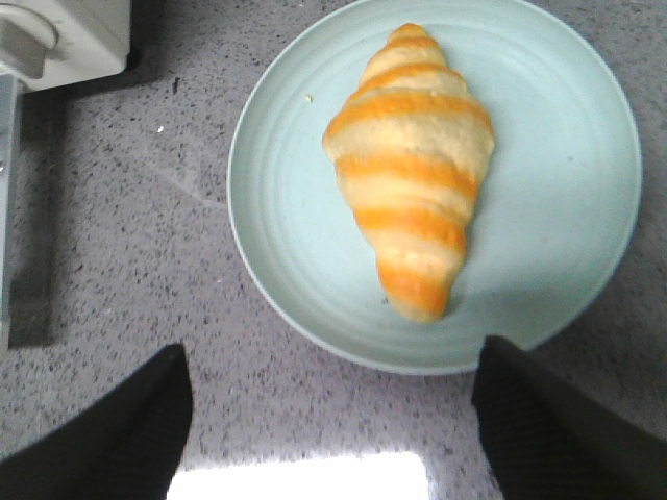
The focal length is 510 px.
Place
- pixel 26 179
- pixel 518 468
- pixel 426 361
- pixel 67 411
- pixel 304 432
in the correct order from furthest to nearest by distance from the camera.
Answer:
pixel 26 179, pixel 67 411, pixel 304 432, pixel 426 361, pixel 518 468

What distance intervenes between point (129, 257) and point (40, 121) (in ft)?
0.400

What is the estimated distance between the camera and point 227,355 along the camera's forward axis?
0.903 feet

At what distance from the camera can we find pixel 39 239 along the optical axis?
31.7 cm

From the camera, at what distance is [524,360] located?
0.331 ft

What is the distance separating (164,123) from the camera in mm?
321

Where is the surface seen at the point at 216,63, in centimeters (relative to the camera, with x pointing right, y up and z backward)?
(-7.7, 11.1, -32.5)

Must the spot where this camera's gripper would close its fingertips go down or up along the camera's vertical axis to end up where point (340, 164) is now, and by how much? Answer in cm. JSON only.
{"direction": "up", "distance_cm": 6.9}

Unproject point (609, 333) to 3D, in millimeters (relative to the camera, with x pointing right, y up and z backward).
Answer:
(127, -44, -240)

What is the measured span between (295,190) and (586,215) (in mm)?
150

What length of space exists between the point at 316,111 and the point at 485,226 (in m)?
0.116

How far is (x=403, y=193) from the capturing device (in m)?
0.234

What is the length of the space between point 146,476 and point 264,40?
0.936 ft

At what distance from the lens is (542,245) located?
0.829 ft

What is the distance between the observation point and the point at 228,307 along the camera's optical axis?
0.282m

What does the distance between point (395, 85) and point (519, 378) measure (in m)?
0.181

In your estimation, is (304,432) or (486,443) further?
(304,432)

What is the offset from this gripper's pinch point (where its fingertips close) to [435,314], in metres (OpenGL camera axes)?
(0.045, -0.003, -0.121)

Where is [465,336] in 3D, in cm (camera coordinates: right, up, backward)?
(6.0, -4.6, -24.2)

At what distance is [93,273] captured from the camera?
0.996 ft

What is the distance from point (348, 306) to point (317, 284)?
0.069 feet

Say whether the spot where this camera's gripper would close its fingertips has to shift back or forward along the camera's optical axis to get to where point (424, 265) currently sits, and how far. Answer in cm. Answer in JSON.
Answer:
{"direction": "forward", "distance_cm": 11.9}

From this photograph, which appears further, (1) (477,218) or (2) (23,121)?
(2) (23,121)

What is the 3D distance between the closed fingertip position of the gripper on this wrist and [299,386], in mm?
154

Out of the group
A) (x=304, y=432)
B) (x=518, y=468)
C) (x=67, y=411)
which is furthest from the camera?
(x=67, y=411)

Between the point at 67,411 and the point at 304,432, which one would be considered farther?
the point at 67,411

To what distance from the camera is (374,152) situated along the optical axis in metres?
0.237
